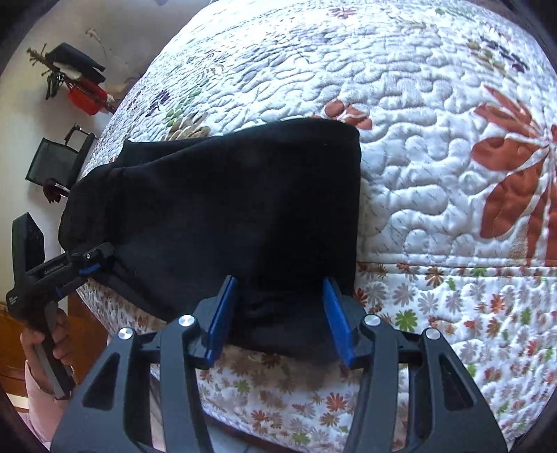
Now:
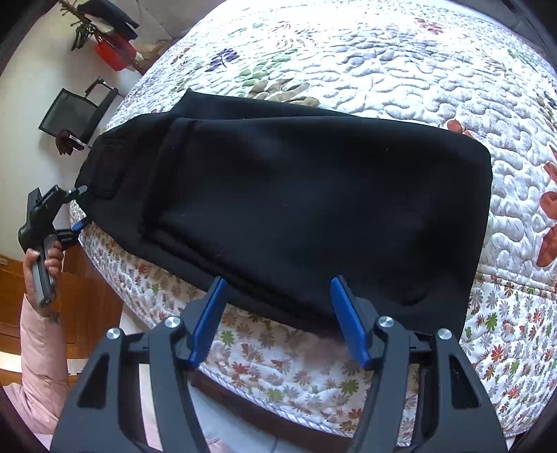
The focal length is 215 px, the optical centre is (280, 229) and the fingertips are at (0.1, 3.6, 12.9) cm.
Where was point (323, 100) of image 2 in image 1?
[213, 126]
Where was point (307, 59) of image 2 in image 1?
[212, 87]
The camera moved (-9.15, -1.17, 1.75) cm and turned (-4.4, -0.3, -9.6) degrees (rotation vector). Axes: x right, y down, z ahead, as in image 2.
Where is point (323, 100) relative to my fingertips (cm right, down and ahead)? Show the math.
Same point in image 1: (213, 126)
Lens distortion: too large to triangulate
Depth ≈ 17.8 cm
Right of the camera ≈ 4.2 cm
Down from the camera ≈ -12.5 cm
Offset = (right, down, depth) − fingertips = (4.2, -12.5, 17.8) − (0.1, 3.6, 12.9) = (4.1, -16.1, 4.9) cm
Between the fingers? no
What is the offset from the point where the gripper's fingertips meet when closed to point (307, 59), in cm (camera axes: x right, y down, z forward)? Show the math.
Same point in image 1: (212, 87)
Lens distortion: too large to triangulate
Depth ≈ 20.7 cm
Right of the camera ≈ 3.5 cm
Down from the camera ≈ -21.6 cm
Offset = (right, down, depth) − fingertips = (3.5, -21.6, 20.7) − (0.1, 3.6, 12.9) = (3.4, -25.2, 7.8) cm
Between the fingers? no
